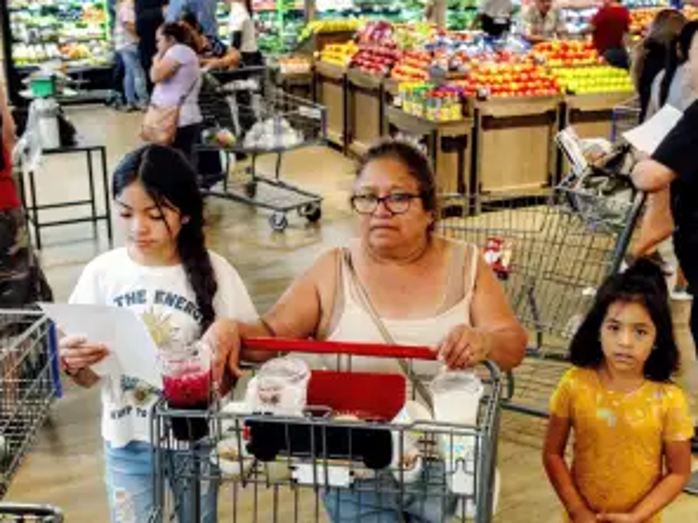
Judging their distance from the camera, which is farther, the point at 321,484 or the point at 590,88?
the point at 590,88

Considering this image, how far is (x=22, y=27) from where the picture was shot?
535 inches

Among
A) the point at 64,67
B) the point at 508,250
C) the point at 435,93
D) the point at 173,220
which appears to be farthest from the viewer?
the point at 64,67

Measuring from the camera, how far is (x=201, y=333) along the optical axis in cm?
215

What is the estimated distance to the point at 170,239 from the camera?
220 centimetres

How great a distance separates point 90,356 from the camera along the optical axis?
1.73 meters

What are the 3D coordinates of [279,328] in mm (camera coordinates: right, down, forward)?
(-160, 155, 2142)

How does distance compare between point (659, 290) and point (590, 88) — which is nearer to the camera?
point (659, 290)

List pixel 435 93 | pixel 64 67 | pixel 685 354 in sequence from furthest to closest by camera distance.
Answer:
pixel 64 67 → pixel 435 93 → pixel 685 354

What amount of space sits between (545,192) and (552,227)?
3640 mm

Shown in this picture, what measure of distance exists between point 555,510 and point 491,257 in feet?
3.32

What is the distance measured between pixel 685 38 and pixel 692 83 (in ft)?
4.62

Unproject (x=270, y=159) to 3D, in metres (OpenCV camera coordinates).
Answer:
(-0.81, -1.04, 9.55)

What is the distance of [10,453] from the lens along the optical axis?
2.37 m

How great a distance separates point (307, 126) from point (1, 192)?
407cm

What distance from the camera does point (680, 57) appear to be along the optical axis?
4819 mm

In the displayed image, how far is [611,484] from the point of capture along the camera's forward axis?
2.33 meters

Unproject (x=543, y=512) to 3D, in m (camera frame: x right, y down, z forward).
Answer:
(0.71, 0.92, 3.38)

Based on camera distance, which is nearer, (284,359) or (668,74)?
(284,359)

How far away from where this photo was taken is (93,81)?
531 inches

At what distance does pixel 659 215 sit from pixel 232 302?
2.02 m

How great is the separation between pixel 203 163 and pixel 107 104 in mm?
5552

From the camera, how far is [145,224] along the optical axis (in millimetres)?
2136
